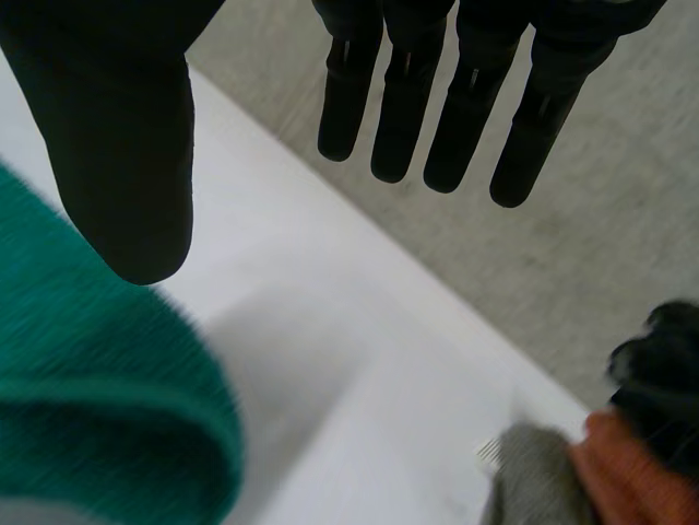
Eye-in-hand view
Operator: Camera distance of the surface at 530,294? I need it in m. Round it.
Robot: 0.59 metres
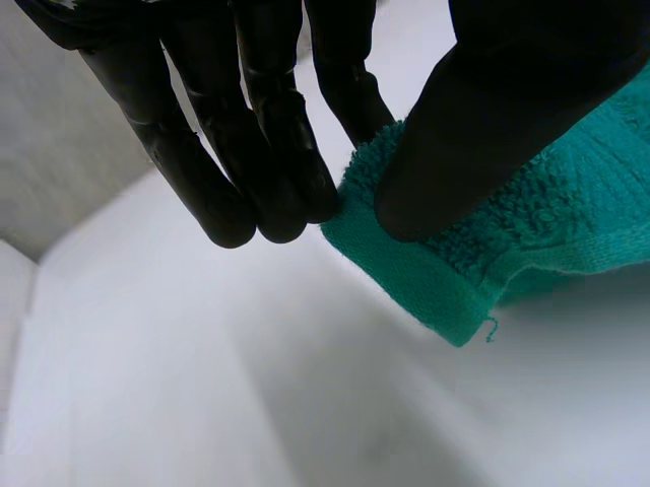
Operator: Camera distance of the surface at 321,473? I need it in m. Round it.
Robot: 0.20 metres
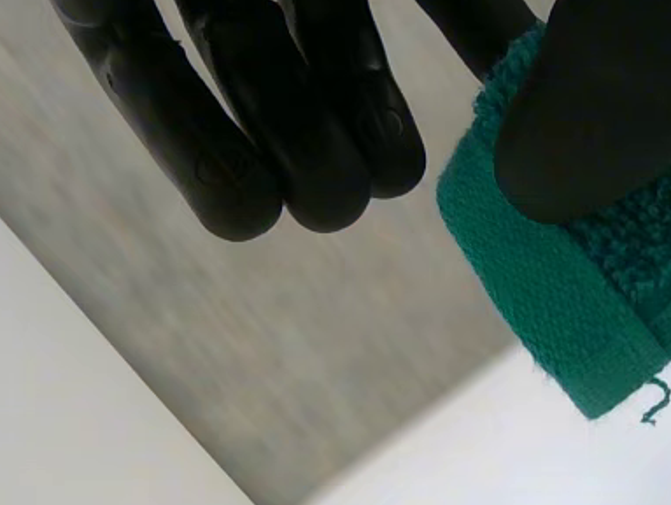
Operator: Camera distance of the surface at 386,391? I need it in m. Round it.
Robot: 0.78 metres
